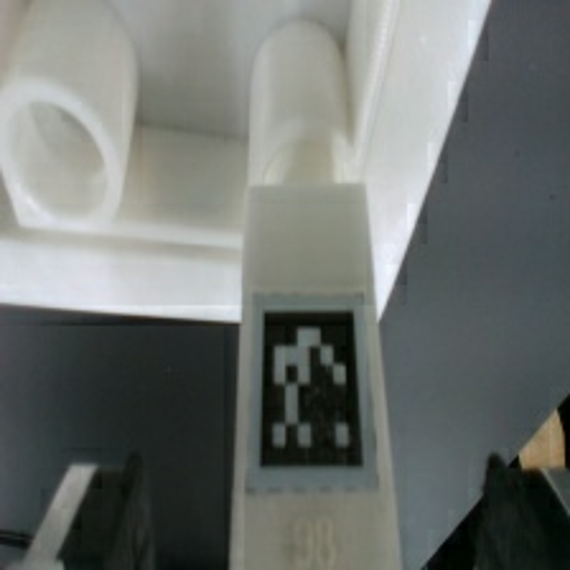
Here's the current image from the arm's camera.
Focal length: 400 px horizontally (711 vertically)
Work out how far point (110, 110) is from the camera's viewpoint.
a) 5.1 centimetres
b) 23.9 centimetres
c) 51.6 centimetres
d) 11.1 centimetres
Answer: d) 11.1 centimetres
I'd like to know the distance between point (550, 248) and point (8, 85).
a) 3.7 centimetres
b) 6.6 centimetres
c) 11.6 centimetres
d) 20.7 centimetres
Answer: d) 20.7 centimetres
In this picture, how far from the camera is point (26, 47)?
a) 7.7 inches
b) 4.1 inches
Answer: b) 4.1 inches
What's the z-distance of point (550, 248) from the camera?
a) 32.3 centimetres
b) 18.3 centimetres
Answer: b) 18.3 centimetres
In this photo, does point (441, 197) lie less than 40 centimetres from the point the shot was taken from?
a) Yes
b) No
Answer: a) Yes
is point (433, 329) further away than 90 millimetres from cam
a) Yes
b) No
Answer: a) Yes
